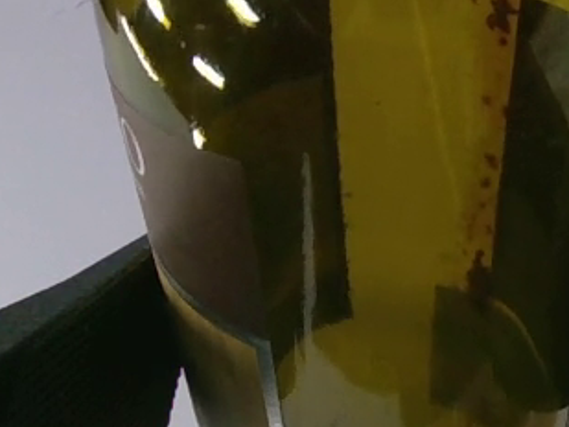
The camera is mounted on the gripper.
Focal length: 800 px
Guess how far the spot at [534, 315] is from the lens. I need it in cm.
Approx. 9.4cm.
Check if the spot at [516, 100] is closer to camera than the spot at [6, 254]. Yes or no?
Yes.
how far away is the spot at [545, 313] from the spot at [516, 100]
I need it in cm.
Approx. 3.0cm.
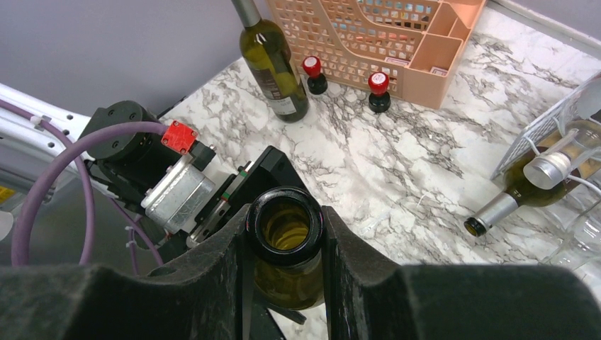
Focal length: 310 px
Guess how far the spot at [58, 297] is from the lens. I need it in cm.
Approx. 3.2cm.
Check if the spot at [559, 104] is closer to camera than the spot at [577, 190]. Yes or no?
Yes.
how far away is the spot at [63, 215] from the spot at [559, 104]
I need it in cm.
Approx. 91.1cm.
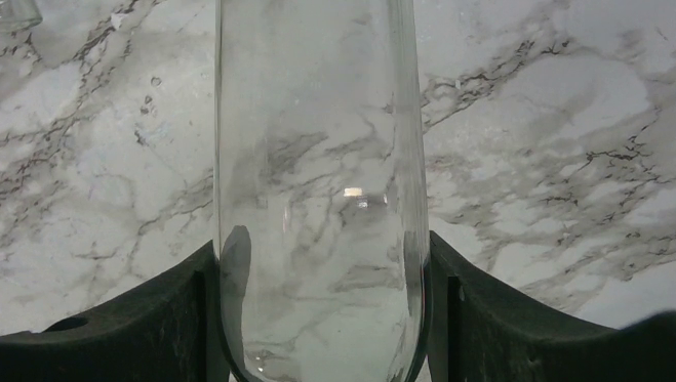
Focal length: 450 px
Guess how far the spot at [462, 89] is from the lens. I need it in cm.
Approx. 24.4cm.
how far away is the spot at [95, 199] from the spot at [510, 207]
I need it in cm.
Approx. 25.5cm.
